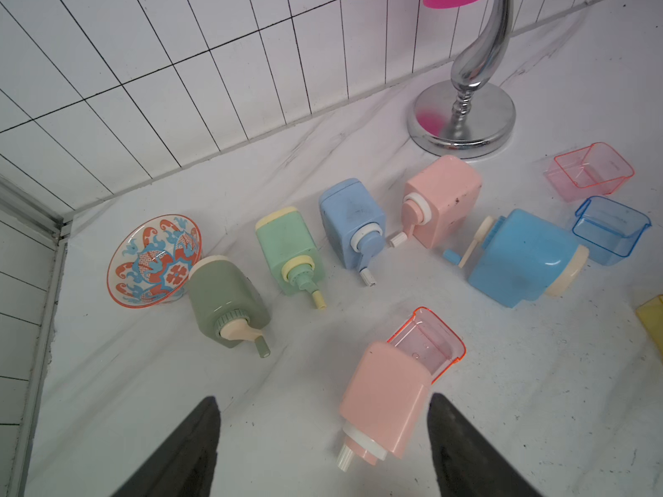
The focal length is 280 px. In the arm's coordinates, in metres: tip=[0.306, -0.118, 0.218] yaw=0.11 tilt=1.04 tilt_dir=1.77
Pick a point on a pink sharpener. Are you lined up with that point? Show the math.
Pink sharpener: at (382, 403)
Spot straight below the gripper: (339, 422)
Error right in the picture ≈ 0.031 m
Error up in the picture ≈ 0.011 m
Picture right, in the arm's axes = (cos(yaw), sin(yaw)) = (cos(0.11), sin(0.11)) = (0.994, 0.110)
Picture up, in the arm's axes = (-sin(yaw), cos(yaw)) = (-0.110, 0.994)
Move = error right · picture right + error up · picture up = 0.031 · (0.994, 0.110) + 0.011 · (-0.110, 0.994) = (0.030, 0.014) m
New position = tip + move = (0.306, -0.118) + (0.030, 0.014) = (0.336, -0.104) m
Length of the move = √(0.030² + 0.014²) = 0.033 m
Lined up (within 0.02 m)? 0.033 ≥ 0.02, so no
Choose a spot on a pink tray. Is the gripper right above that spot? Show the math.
Pink tray: at (428, 342)
Spot straight below the gripper: (339, 422)
Error right in the picture ≈ 0.089 m
Error up in the picture ≈ 0.068 m
Picture right, in the arm's axes = (cos(yaw), sin(yaw)) = (cos(0.11), sin(0.11)) = (0.994, 0.110)
Picture up, in the arm's axes = (-sin(yaw), cos(yaw)) = (-0.110, 0.994)
Move = error right · picture right + error up · picture up = 0.089 · (0.994, 0.110) + 0.068 · (-0.110, 0.994) = (0.081, 0.077) m
New position = tip + move = (0.306, -0.118) + (0.081, 0.077) = (0.387, -0.041) m
Length of the move = √(0.081² + 0.077²) = 0.112 m
Lined up (within 0.02 m)? 0.112 ≥ 0.02, so no
